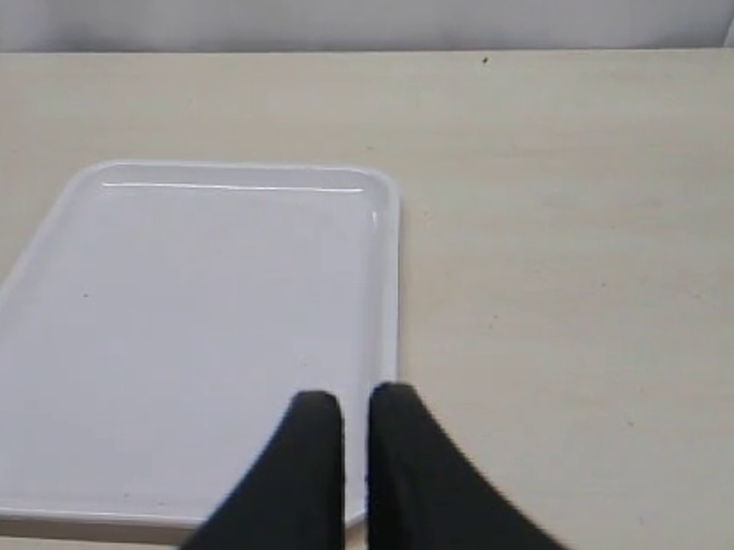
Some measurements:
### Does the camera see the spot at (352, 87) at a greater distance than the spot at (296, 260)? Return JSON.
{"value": true}

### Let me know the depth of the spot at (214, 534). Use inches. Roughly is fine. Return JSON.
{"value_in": 3}

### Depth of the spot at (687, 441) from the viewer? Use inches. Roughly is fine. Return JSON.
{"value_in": 15}

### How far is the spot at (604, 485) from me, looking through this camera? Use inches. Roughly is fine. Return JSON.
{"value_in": 14}

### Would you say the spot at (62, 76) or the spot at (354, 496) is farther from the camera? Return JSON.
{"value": "spot at (62, 76)"}

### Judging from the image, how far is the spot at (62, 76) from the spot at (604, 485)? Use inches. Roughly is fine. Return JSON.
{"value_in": 21}

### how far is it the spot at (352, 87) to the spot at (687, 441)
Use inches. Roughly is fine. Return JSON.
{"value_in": 16}

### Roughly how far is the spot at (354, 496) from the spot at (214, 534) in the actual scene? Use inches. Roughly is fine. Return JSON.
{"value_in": 11}

